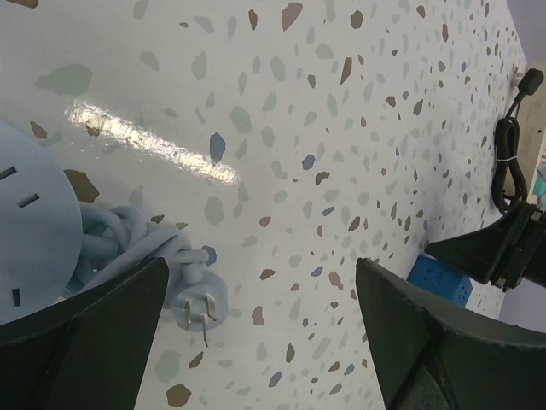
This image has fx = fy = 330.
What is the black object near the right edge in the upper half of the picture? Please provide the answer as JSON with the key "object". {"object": "bundled cable"}
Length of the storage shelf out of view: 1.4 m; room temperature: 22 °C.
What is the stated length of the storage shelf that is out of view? 1.4 m
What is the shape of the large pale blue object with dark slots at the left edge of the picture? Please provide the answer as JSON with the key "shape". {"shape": "round"}
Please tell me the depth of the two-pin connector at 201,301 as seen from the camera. 203 mm
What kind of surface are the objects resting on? A pale, speckled terrazzo-patterned surface
